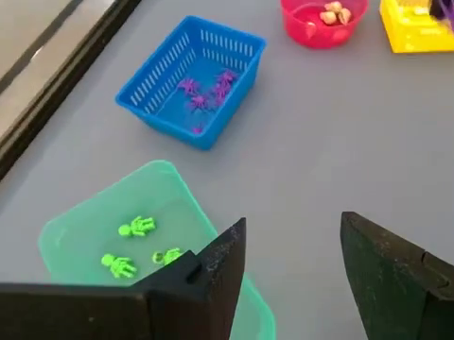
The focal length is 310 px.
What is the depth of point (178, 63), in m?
0.39
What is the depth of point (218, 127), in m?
0.35
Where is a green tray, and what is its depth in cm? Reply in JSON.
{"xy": [80, 247], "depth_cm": 29.3}
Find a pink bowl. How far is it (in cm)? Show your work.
Position in the image: (298, 26)
Opposite edges: (284, 24), (357, 24)
Size in pixels = 357 − 284 = 73 px
Real size ≈ 9.6 cm
Depth = focal length × real size / size in pixels = 310 × 9.6 / 73 = 40.8 cm
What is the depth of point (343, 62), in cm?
41.4
